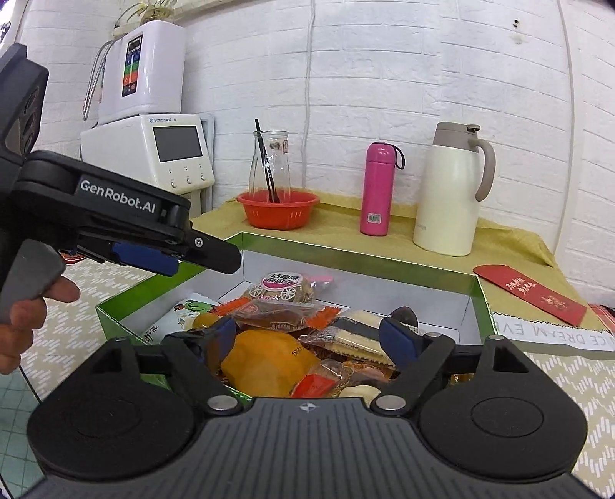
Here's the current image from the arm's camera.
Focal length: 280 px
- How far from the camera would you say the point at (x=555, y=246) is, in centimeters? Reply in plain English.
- From the viewpoint of this photo, the point at (x=555, y=246) is 50.7 cm away.
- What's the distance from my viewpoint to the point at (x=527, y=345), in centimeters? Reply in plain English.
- The z-distance from the camera to the point at (x=527, y=345) is 24.2 cm.
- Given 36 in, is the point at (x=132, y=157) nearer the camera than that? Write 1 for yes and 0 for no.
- 1
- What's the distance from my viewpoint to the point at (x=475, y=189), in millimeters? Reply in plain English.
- From where the picture was taken, the point at (x=475, y=189) is about 468 mm away.
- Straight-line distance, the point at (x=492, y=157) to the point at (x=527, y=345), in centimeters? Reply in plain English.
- Taking depth into account, the point at (x=492, y=157) and the point at (x=527, y=345) are 32.2 cm apart.
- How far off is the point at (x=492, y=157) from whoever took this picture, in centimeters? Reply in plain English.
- Relative to the camera, the point at (x=492, y=157) sits at a depth of 40.4 cm.
